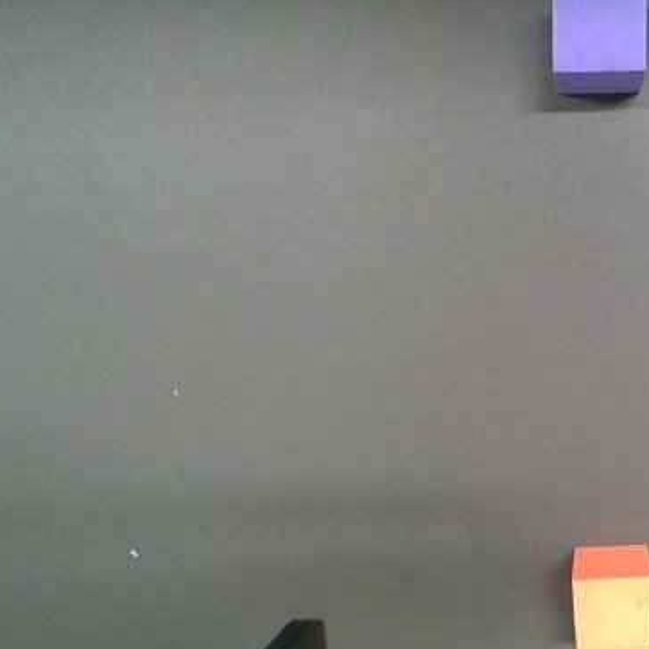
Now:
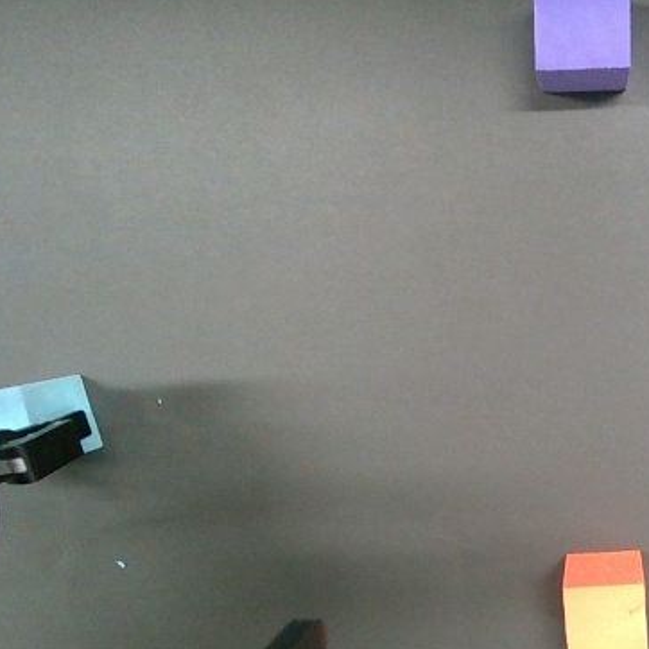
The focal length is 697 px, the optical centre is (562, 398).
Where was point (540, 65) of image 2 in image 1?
[557, 67]
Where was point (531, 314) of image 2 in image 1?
[544, 311]
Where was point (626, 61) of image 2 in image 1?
[642, 64]
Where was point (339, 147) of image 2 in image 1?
[358, 145]
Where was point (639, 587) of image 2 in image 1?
[646, 580]
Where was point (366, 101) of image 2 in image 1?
[385, 100]
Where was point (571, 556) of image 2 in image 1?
[579, 550]
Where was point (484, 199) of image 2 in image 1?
[500, 198]
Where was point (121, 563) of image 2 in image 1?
[134, 553]
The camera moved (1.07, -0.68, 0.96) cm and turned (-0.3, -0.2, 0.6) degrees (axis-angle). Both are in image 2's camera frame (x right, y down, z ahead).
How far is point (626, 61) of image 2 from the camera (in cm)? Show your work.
Match in image 1: (642, 64)
Lens distortion: small
Without the rotation = (642, 64) rotated by (0.3, 0.2, -0.6) degrees = (641, 59)
Parallax in x = 641 − 626 = 15 px
Pixels from centre = 641 − 562 = 79 px
Depth = (focal length × move right − pixels from centre × move ahead) / parallax = (697 × 1.07 − 79 × 0.96) / 15 = (745.79 − 75.84) / 15 = 669.95 / 15 = 44.7 cm
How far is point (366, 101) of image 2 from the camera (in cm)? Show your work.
Match in image 1: (385, 100)
Lens distortion: small
Without the rotation = (385, 100) rotated by (0.3, 0.2, -0.6) degrees = (384, 98)
Parallax in x = 384 − 366 = 18 px
Pixels from centre = 384 − 562 = -178 px
Depth = (focal length × move right − pixels from centre × move ahead) / parallax = (697 × 1.07 − (-178) × 0.96) / 18 = (745.79 − (-170.88)) / 18 = 916.67 / 18 = 50.9 cm
